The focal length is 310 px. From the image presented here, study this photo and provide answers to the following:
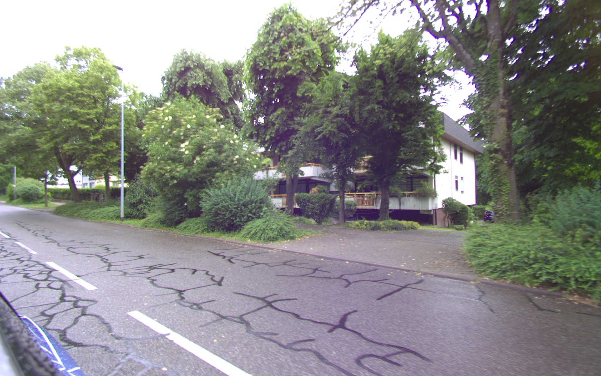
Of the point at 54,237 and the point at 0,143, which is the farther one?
the point at 0,143

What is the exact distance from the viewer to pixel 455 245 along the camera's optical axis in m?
9.48

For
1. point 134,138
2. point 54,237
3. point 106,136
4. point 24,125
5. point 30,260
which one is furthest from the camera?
point 24,125

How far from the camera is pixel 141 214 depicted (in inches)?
728

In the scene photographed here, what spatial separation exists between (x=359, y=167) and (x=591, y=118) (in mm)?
7661

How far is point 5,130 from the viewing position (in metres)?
24.7

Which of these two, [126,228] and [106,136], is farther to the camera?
[106,136]

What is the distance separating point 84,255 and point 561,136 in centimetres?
1308

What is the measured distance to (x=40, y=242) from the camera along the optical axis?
9790 mm

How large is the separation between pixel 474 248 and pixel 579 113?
4.99 meters

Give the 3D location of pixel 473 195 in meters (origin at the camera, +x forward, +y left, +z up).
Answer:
(33.81, -19.18, -0.92)

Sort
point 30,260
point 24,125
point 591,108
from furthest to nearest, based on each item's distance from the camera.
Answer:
point 24,125
point 591,108
point 30,260

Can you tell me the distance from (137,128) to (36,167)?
1200 centimetres

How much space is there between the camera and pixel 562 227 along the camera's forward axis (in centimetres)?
604

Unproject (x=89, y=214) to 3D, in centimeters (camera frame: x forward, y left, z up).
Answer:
(2041, 1350, -172)

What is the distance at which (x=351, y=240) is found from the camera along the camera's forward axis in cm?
1041

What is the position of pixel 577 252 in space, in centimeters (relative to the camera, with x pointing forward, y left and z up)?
(511, -461, -105)

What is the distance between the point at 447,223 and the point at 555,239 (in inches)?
700

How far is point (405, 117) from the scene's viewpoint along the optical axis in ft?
45.5

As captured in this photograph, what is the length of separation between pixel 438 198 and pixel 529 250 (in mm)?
18425

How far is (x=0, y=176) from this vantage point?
4957 centimetres

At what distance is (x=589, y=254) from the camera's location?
5082 millimetres

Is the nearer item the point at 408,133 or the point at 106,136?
the point at 408,133
